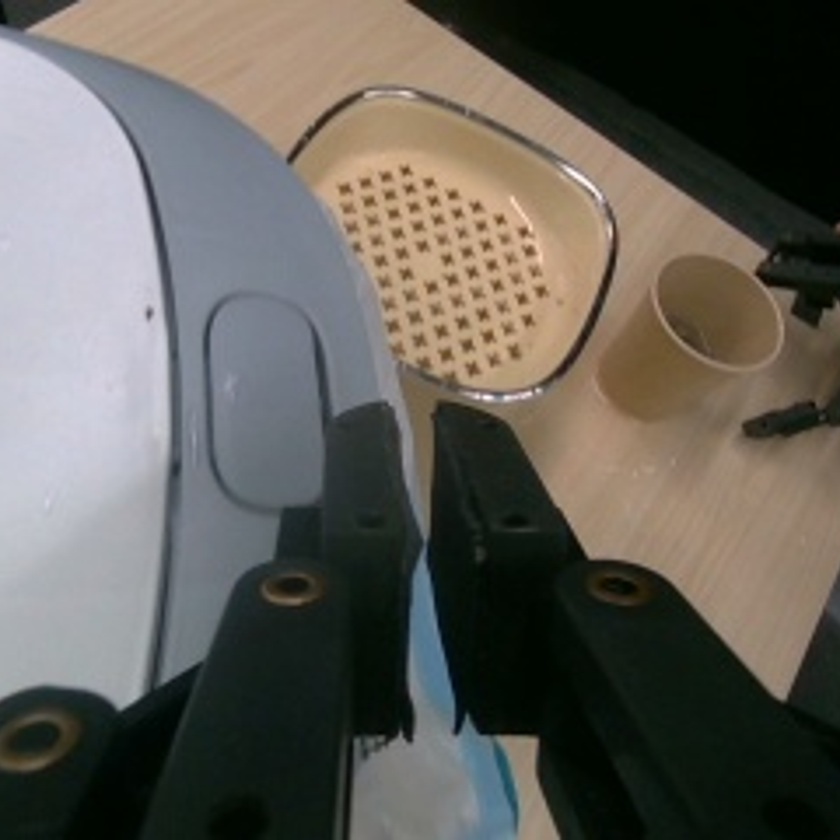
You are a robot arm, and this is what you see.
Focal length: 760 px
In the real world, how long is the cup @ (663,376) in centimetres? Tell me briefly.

Physically, the cup @ (663,376) is about 9.7cm in length.

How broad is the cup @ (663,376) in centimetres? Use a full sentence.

Side to side, the width of the cup @ (663,376) is about 5.7cm.

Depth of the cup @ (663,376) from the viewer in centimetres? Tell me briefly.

The depth at the cup @ (663,376) is 40.1cm.

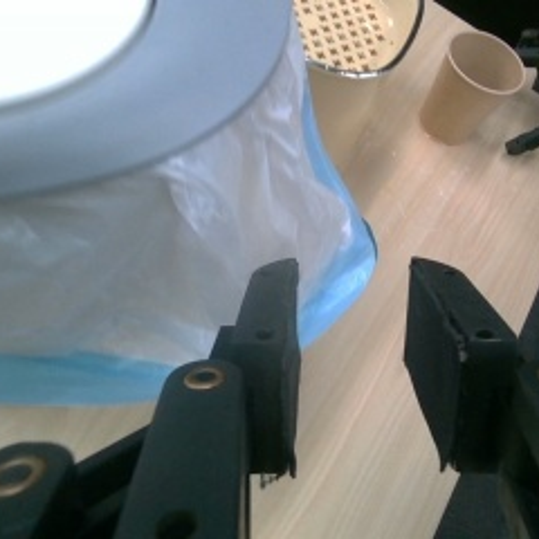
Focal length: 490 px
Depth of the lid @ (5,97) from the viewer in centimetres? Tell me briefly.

The depth at the lid @ (5,97) is 9.4cm.

